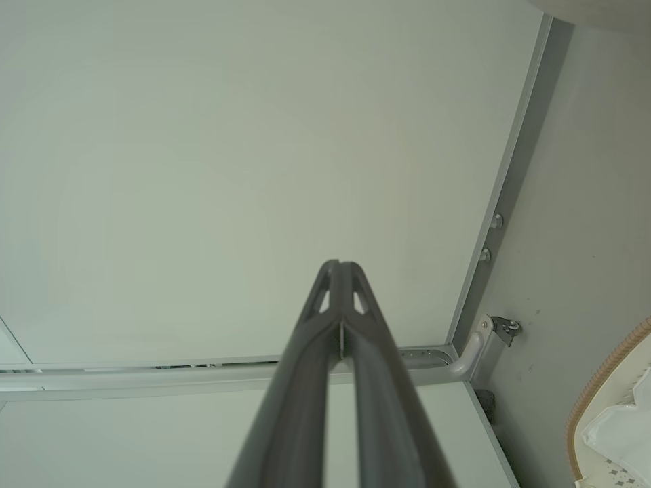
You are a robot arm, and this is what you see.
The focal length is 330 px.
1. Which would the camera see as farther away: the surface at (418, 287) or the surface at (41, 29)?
the surface at (418, 287)
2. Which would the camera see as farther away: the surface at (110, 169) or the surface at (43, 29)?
the surface at (110, 169)
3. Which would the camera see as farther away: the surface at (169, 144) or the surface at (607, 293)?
the surface at (169, 144)
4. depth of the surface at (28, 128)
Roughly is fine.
58 cm
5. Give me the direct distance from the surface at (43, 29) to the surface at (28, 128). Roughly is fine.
17 cm
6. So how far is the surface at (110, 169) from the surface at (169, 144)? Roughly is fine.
13 cm
